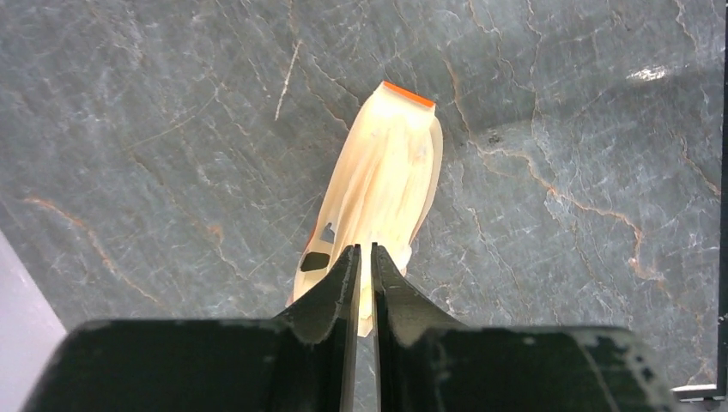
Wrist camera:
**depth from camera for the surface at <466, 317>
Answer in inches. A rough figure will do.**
14in

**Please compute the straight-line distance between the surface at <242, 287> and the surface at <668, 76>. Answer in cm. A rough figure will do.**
41cm

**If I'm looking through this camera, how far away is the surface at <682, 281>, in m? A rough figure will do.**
0.32m

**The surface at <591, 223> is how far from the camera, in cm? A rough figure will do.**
31cm

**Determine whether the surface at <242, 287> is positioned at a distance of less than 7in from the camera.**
Nope

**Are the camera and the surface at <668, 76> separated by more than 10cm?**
Yep

